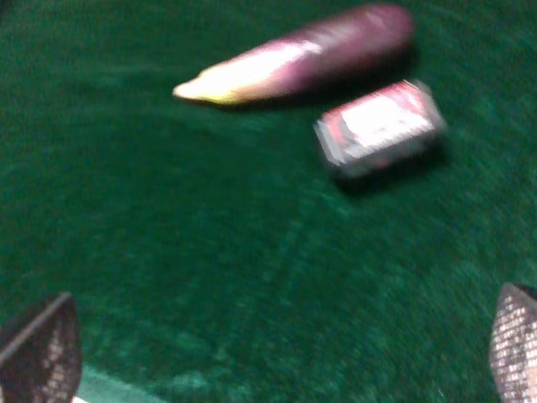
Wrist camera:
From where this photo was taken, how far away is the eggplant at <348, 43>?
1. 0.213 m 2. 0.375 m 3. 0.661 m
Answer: 2. 0.375 m
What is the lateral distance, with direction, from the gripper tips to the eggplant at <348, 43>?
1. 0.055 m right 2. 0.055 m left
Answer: 1. 0.055 m right
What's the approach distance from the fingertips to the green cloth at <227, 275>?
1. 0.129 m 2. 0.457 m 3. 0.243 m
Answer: 3. 0.243 m
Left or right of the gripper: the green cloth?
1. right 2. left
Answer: 2. left
